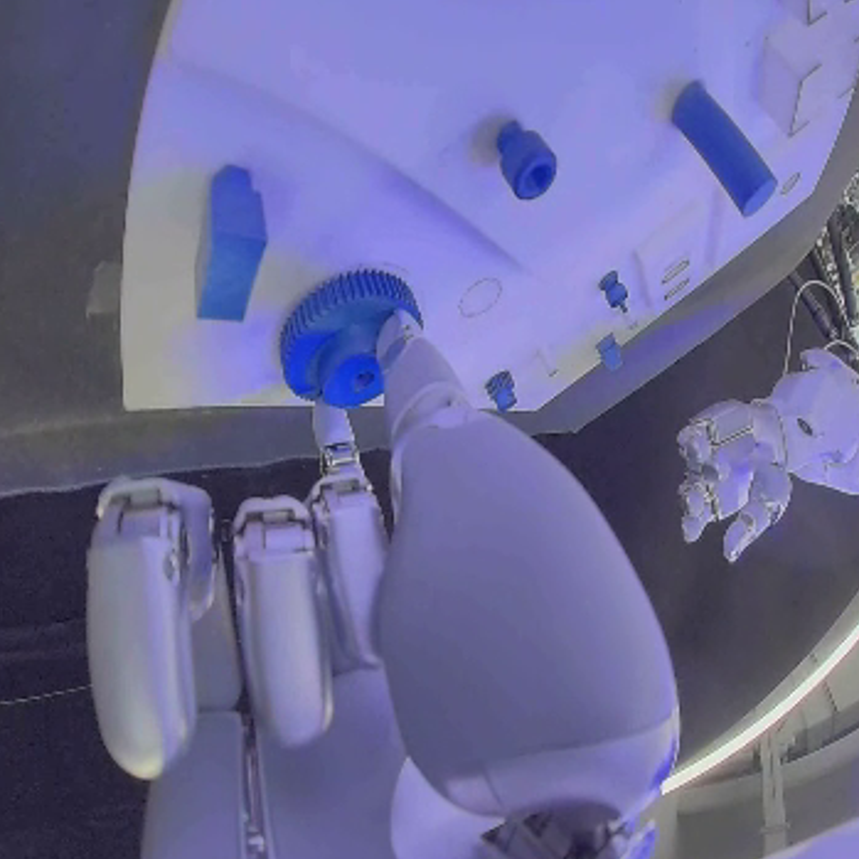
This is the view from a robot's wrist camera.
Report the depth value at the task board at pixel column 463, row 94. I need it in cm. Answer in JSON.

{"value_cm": 5.9}

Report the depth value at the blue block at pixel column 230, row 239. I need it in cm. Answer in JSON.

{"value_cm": 5.4}

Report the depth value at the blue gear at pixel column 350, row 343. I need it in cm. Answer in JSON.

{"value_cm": 11.8}

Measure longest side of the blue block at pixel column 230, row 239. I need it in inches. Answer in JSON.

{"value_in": 1.2}

